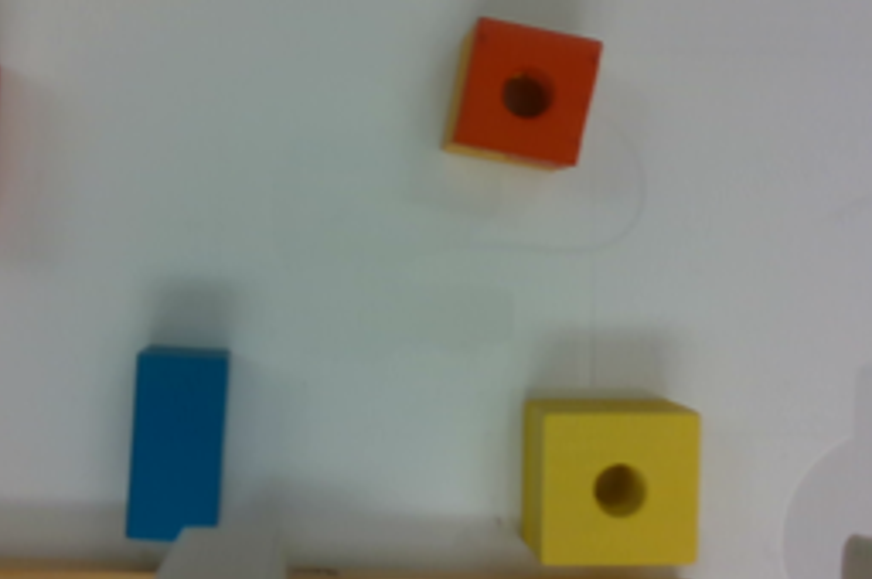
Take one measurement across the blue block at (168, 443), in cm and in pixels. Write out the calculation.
True span ≈ 2.7 cm
Edge pixels: (135, 442), (220, 447)
Span in pixels = √((220 − 135)² + (447 − 442)²) = 85 px
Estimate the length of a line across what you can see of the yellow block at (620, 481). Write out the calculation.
True span ≈ 5.4 cm
Edge pixels: (526, 481), (696, 481)
Span in pixels = 696 − 526 = 170 px
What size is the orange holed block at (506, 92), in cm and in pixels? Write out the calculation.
True span ≈ 4.2 cm
Edge pixels: (456, 82), (587, 108)
Span in pixels = √((587 − 456)² + (108 − 82)²) = 134 px
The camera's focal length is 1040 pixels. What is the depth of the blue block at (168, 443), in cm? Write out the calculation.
Distance from the camera = focal length × true span ÷ span in pixels = 1040 × 2.7 ÷ 85 = 33.0 cm
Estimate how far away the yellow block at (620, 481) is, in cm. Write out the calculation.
Distance from the camera = focal length × true span ÷ span in pixels = 1040 × 5.4 ÷ 170 = 33.0 cm
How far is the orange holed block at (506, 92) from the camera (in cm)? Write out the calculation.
Distance from the camera = focal length × true span ÷ span in pixels = 1040 × 4.2 ÷ 134 = 32.6 cm
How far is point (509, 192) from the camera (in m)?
0.361
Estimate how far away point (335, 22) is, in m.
0.357
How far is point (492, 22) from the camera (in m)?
0.329
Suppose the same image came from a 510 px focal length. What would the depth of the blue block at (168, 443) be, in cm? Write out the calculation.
Distance from the camera = focal length × true span ÷ span in pixels = 510 × 2.7 ÷ 85 = 16.2 cm
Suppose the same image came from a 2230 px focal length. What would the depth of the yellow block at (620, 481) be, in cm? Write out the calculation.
Distance from the camera = focal length × true span ÷ span in pixels = 2230 × 5.4 ÷ 170 = 70.8 cm
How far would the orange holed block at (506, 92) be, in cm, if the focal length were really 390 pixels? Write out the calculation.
Distance from the camera = focal length × true span ÷ span in pixels = 390 × 4.2 ÷ 134 = 12.2 cm
